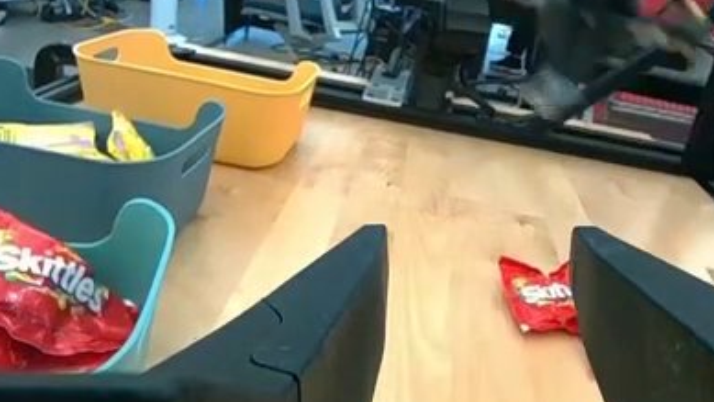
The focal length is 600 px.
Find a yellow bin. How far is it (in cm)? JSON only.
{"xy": [140, 83], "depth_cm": 50.5}
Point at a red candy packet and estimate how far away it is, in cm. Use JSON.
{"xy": [538, 298], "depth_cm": 41.5}
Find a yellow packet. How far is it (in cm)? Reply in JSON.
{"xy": [127, 147], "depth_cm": 40.8}
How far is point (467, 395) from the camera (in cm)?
33.3
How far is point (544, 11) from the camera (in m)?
0.477
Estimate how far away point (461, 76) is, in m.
0.769
